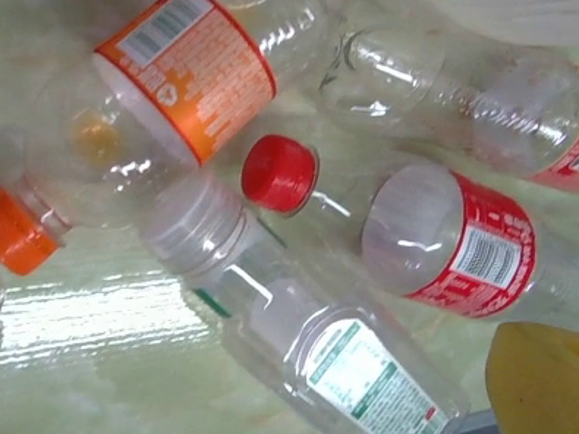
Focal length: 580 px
[request] Can the hand, opened 1 cm, get around the red cap @ (x=279, y=170)? Answer in JSON.
[reply] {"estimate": false}
[request] need distance the red cap @ (x=279, y=170) to the white-labelled bottle @ (x=305, y=326)
[centimetres] Answer in JSON.
[reply] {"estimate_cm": 6.3}
[request] Tell me the distance between the camera and the red cap @ (x=279, y=170). [centimetres] Answer in JSON.
[reply] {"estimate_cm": 22.7}
